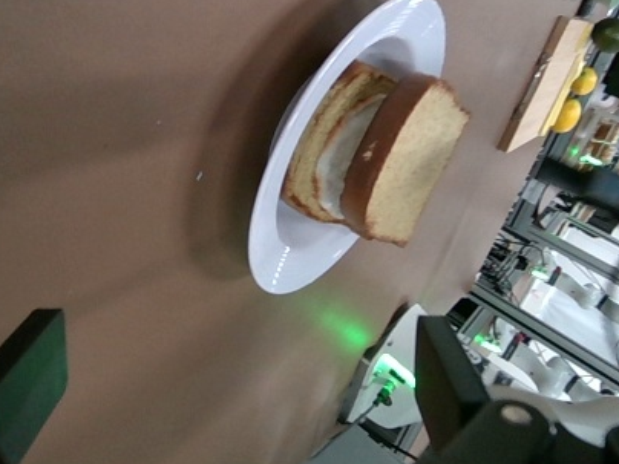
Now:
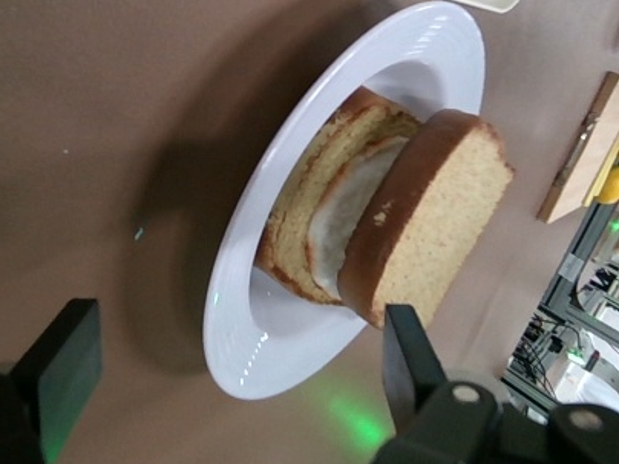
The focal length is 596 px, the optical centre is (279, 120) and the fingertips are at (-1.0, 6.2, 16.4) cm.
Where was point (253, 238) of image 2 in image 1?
[280, 176]
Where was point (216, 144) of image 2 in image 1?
[249, 109]
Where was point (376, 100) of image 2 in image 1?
[363, 68]
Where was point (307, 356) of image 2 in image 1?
[315, 262]
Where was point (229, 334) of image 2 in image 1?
[263, 248]
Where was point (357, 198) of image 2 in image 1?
[351, 142]
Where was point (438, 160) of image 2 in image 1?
[407, 110]
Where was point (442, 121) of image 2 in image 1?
[409, 82]
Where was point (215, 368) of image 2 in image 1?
[256, 271]
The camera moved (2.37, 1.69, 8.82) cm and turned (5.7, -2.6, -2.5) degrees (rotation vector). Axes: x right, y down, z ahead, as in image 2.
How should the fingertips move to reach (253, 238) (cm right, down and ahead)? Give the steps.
Same point in image 1: (280, 176)
Lens distortion: small
Corrected for the turn = (280, 176) rotated by (-5.7, 2.6, 2.5) degrees = (303, 237)
Parallax in x = 303 - 253 = 50 px
Pixels from centre = 303 - 279 = 24 px
Depth = (focal length * move right - pixels from centre * move ahead) / parallax = (596 * 2.37 - 24 * 8.82) / 50 = (1412.52 - 211.68) / 50 = 1200.84 / 50 = 24.0 cm
Right of the camera = (x - centre x) * depth / focal length = (253 - 279) * 24.0 / 596 = -1.0 cm
Down from the camera = (y - centre y) * depth / focal length = (238 - 120) * 24.0 / 596 = 4.8 cm
From the fingertips = (right, down, depth) - fingertips = (-1.0, 4.8, 24.0) - (-1.0, 6.2, 16.4) = (0.0, -1.4, 7.6) cm
Would closing now pinch that exact spot? no
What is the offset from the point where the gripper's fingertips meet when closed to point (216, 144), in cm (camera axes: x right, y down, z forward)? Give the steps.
Same point in image 1: (249, 109)
Lens distortion: small
Corrected for the turn = (249, 109) rotated by (-5.7, 2.6, 2.5) degrees = (275, 168)
Parallax in x = 275 - 216 = 59 px
Pixels from centre = 275 - 279 = -4 px
Depth = (focal length * move right - pixels from centre * move ahead) / parallax = (596 * 2.37 - (-4) * 8.82) / 59 = (1412.52 - (-35.28)) / 59 = 1447.8 / 59 = 24.5 cm
Right of the camera = (x - centre x) * depth / focal length = (216 - 279) * 24.5 / 596 = -2.6 cm
Down from the camera = (y - centre y) * depth / focal length = (144 - 120) * 24.5 / 596 = 1.0 cm
From the fingertips = (right, down, depth) - fingertips = (-2.6, 1.0, 24.5) - (-1.0, 6.2, 16.4) = (-1.6, -5.2, 8.1) cm
Would closing now pinch that exact spot? no
